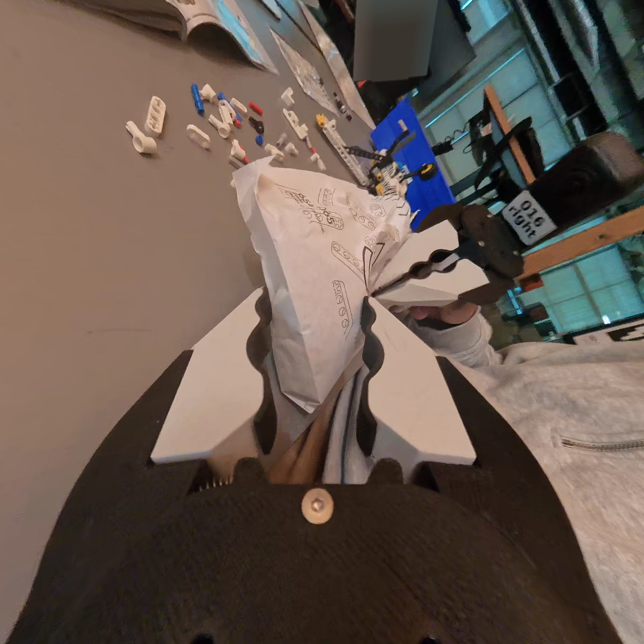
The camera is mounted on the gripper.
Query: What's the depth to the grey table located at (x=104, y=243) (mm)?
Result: 115 millimeters
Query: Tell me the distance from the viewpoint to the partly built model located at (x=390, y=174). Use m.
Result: 0.421 meters
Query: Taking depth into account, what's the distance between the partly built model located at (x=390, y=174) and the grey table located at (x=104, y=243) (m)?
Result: 0.415 meters
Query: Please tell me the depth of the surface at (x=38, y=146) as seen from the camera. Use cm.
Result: 10.9 centimeters
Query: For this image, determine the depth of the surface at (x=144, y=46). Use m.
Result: 0.178 meters
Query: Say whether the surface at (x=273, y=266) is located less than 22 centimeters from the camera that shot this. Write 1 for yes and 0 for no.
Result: 1
